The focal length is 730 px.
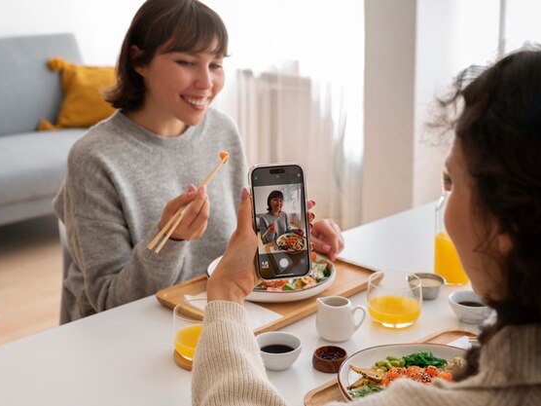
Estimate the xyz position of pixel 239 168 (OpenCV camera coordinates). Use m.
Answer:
(-0.09, -0.10, 2.06)

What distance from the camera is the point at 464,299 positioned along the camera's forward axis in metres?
1.44

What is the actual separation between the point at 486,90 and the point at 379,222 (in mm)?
1314

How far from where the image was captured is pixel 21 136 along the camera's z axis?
13.7 feet

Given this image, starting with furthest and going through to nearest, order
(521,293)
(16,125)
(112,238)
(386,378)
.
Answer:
(16,125) > (112,238) > (386,378) > (521,293)

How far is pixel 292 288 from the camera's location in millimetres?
1470

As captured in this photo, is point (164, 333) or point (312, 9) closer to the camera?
point (164, 333)

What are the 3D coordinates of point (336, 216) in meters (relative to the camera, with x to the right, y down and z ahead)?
(0.35, 0.07, 3.92)

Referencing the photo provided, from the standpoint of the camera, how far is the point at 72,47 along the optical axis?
4545 millimetres

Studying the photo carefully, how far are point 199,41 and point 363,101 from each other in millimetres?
1749

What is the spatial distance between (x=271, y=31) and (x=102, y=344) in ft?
9.86

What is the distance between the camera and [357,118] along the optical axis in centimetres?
365

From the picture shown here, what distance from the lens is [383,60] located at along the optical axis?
10.6ft

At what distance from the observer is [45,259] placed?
3.72 metres

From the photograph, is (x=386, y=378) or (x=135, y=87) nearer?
(x=386, y=378)

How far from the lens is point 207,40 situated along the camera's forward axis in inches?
70.0

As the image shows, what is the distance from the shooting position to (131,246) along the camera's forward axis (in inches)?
69.5

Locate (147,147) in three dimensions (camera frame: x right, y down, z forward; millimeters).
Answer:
(-311, -140, 1836)

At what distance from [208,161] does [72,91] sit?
2.63m

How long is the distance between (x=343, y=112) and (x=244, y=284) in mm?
2636

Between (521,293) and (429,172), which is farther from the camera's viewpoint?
(429,172)

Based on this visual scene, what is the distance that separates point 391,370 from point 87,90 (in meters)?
3.55

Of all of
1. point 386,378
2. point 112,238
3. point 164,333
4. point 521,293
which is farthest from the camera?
point 112,238
